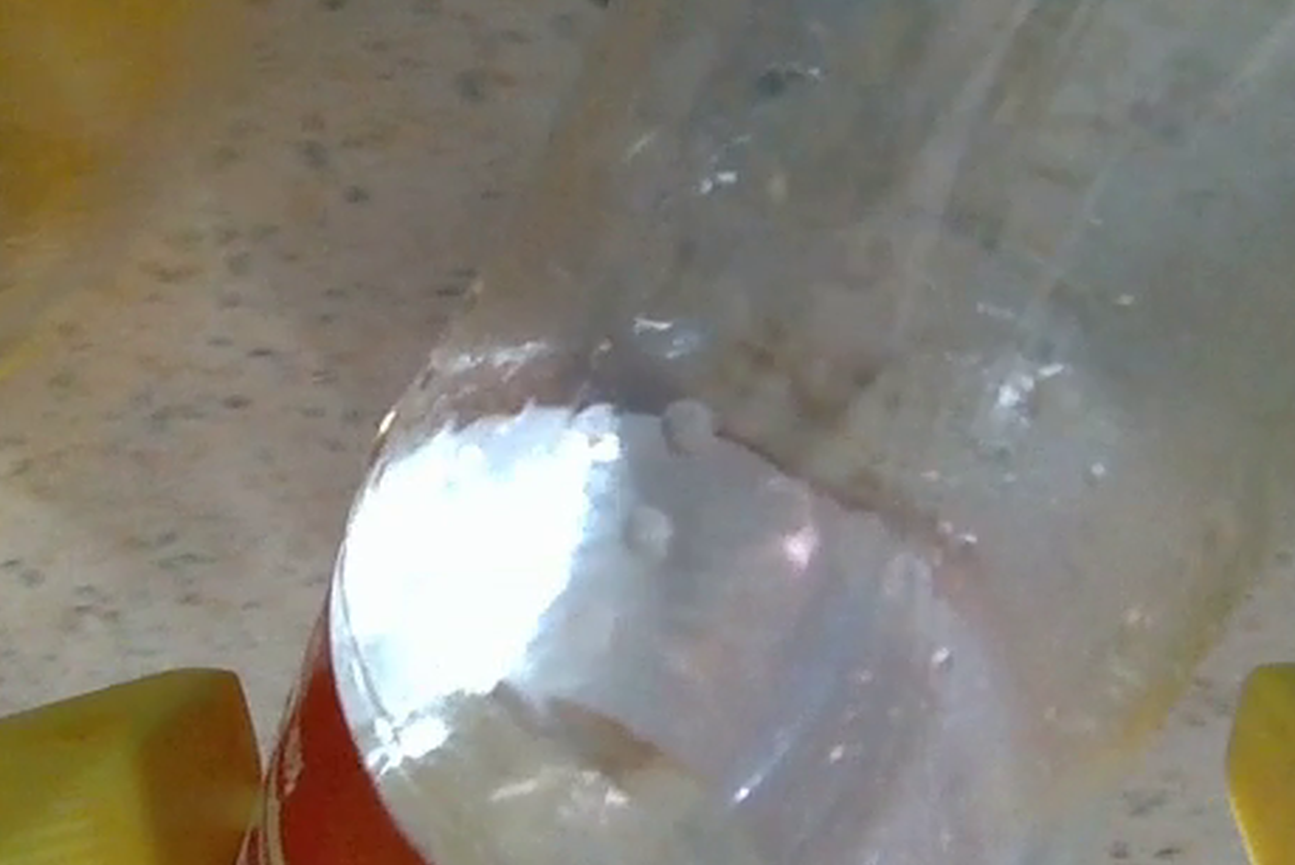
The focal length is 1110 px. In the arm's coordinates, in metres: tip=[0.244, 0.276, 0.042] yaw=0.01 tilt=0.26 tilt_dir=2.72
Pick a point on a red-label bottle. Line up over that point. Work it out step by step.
Red-label bottle: at (860, 474)
Where the gripper would land: (738, 722)
Error right in the image ~ 0.006 m
Error up in the image ~ 0.008 m
Image right, in the arm's axes = (cos(yaw), sin(yaw)) = (cos(0.01), sin(0.01)) = (1.000, 0.010)
Image up, in the arm's axes = (-sin(yaw), cos(yaw)) = (-0.010, 1.000)
Move = error right * image right + error up * image up = 0.006 * (1.000, 0.010) + 0.008 * (-0.010, 1.000) = (0.006, 0.008) m
New position = tip + move = (0.244, 0.276) + (0.006, 0.008) = (0.250, 0.284) m
Distance to move = sqrt(0.006**2 + 0.008**2) = 0.010 m
Lined up before moving (within 0.02 m)? 0.010 < 0.02, so yes
